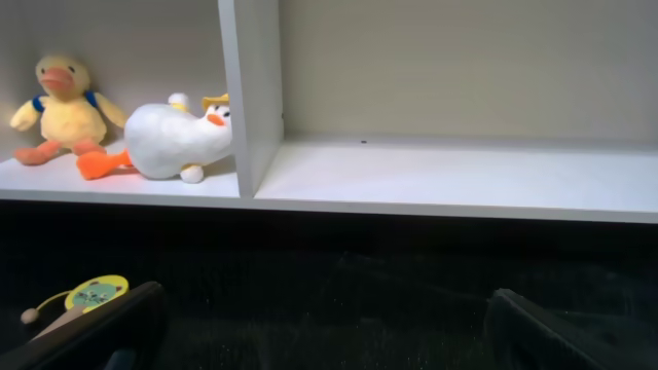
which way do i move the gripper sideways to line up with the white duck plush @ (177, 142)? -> left
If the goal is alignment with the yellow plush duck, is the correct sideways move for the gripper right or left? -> left
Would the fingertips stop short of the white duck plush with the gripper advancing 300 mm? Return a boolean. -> false
